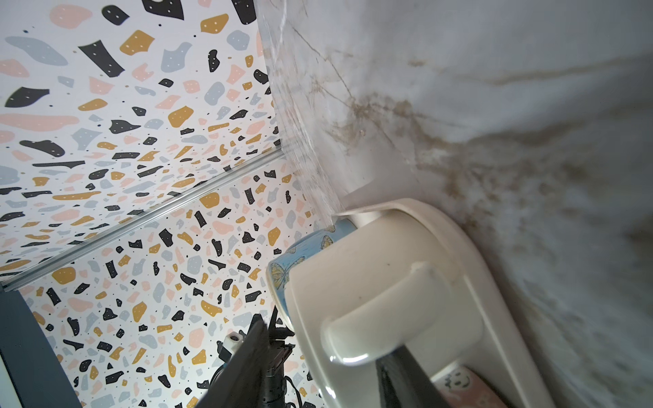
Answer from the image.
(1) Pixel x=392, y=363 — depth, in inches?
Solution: roughly 2.9 inches
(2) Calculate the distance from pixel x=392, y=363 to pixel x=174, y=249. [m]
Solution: roughly 0.903 meters
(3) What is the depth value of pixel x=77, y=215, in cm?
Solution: roughly 58.8 centimeters
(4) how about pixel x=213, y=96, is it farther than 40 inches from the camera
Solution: no
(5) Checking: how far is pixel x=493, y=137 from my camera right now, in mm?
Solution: roughly 69 millimeters
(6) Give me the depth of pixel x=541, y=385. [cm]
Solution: roughly 8.6 centimeters
